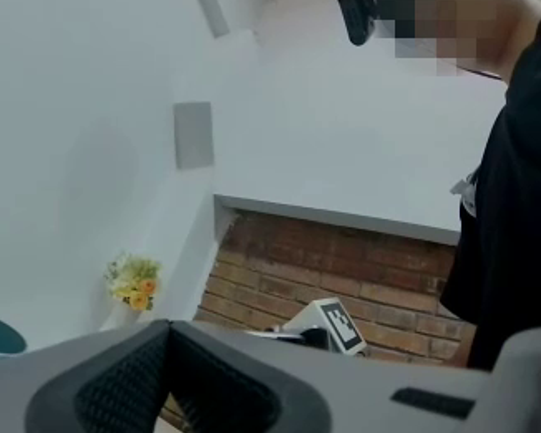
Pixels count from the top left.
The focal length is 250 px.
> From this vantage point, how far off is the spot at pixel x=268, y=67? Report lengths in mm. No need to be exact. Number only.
1067
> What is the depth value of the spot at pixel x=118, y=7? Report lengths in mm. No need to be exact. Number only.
448
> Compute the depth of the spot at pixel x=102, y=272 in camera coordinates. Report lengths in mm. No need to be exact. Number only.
547
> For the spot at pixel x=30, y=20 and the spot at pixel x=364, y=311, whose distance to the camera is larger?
spot at pixel x=364, y=311
